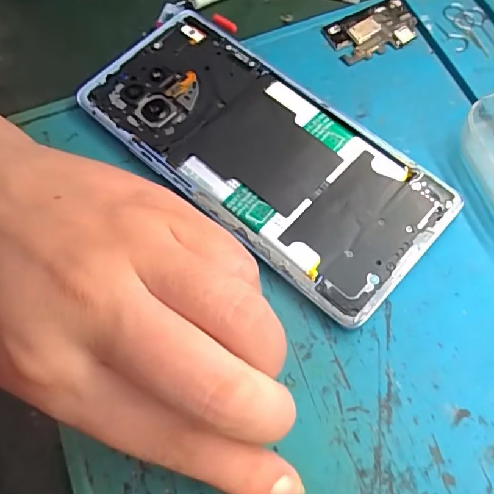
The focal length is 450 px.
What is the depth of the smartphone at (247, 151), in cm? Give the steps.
Edge pixels: (131, 47), (405, 276)
True size across the line of sight ≈ 15.5 cm
Size in pixels = √((405 - 131)² + (276 - 47)²) = 357 px
Distance = focal length · true size / size in pixels = 450 · 15.5 / 357 = 19.5 cm
